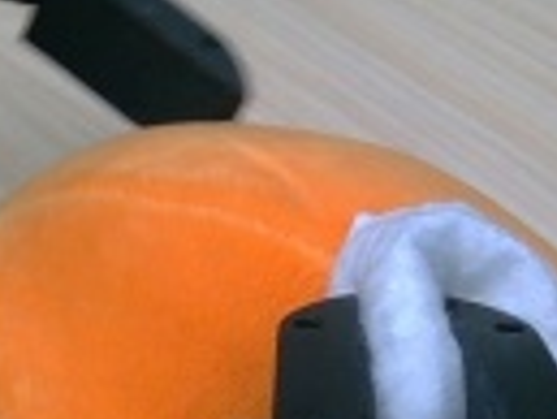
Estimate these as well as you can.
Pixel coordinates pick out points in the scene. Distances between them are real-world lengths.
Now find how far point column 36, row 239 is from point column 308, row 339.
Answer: Around 5.3 centimeters
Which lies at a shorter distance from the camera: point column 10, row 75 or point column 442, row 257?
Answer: Point column 442, row 257
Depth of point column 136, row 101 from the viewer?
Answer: Around 17.4 centimeters
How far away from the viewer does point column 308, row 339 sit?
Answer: Around 8.9 centimeters
